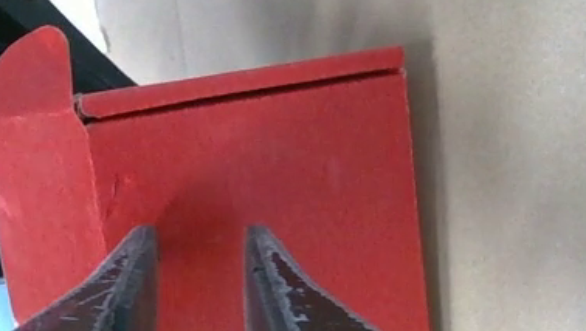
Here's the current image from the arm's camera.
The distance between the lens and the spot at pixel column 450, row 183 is 0.180 metres.
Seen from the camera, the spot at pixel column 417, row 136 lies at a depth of 0.184 metres.
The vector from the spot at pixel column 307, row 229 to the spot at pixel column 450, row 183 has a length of 0.041 metres.
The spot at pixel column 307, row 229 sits 0.166 metres from the camera.
